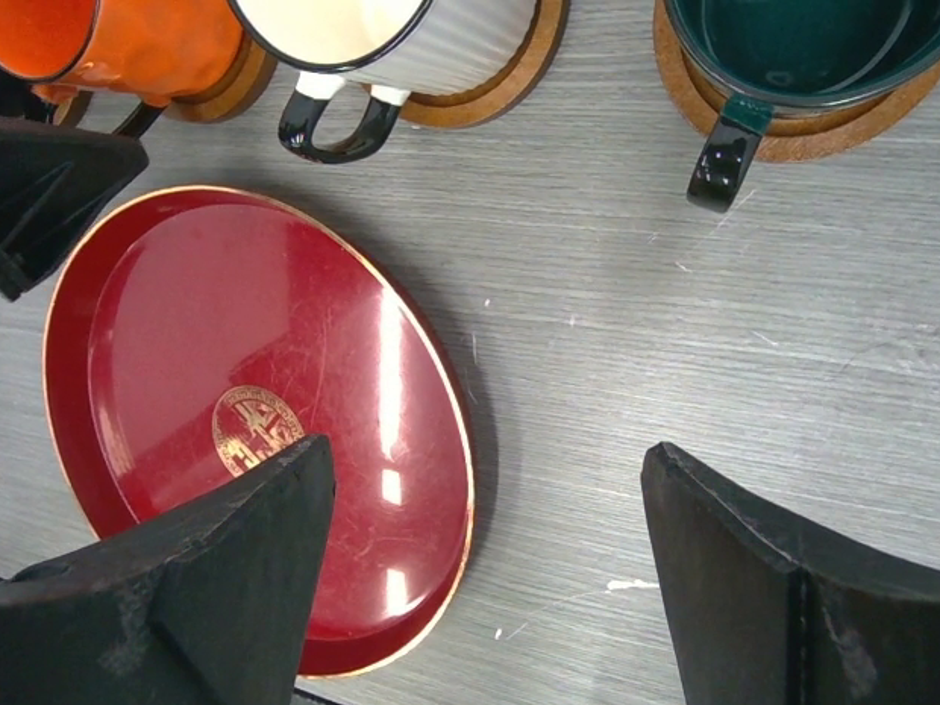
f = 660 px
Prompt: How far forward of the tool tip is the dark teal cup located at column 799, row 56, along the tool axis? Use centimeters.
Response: 17.0 cm from the fingertips.

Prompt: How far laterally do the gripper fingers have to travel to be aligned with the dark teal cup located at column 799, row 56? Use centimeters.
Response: Probably 11.8 cm to the right.

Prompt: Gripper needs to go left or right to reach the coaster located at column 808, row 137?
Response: I'd say right.

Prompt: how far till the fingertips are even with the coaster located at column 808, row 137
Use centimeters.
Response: 15.0 cm in the pointing direction.

